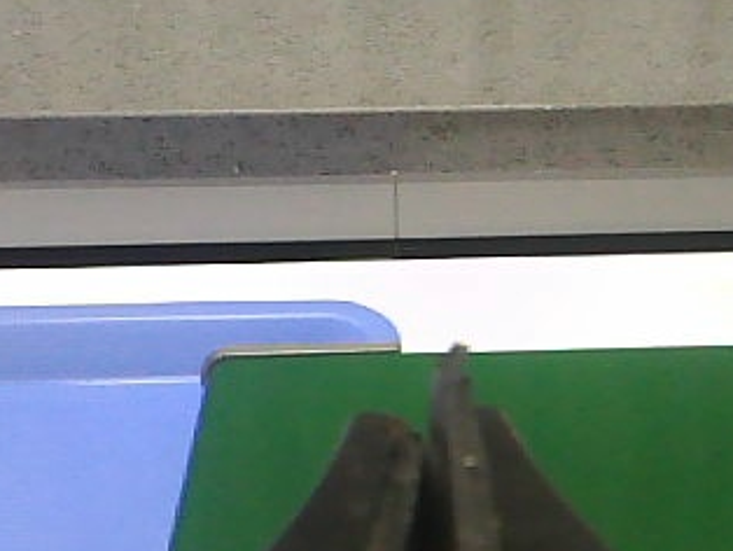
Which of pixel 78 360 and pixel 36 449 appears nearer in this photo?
pixel 36 449

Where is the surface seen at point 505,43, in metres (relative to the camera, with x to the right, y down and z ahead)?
(0.081, -0.135, 0.657)

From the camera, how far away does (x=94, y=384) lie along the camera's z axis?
1.834 feet

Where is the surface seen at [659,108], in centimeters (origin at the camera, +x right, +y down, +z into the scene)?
(15.1, -8.6, 58.2)

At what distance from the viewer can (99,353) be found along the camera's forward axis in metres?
0.557

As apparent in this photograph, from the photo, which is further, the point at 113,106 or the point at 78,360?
the point at 113,106

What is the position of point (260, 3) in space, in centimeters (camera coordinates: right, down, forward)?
(-6.7, -17.2, 72.3)

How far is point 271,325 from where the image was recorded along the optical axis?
21.70 inches

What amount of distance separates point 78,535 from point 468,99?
0.287 metres

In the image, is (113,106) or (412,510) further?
(113,106)

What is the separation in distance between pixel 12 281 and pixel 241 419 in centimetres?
25.7

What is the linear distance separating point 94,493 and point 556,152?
11.25 inches

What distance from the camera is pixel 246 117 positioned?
23.35 inches

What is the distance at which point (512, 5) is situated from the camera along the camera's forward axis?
70.6cm

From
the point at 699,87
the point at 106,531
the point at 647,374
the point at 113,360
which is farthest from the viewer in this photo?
the point at 699,87

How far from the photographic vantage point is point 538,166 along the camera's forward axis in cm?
60.6

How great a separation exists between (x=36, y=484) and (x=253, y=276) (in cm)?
17.7

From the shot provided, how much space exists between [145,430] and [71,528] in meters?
0.062

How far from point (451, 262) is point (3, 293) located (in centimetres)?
24.4

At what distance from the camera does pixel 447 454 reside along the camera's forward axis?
98mm

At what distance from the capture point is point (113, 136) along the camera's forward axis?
602 mm

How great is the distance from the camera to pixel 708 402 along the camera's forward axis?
0.429 metres

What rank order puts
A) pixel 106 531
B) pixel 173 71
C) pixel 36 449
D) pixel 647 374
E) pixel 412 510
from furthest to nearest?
pixel 173 71, pixel 36 449, pixel 106 531, pixel 647 374, pixel 412 510
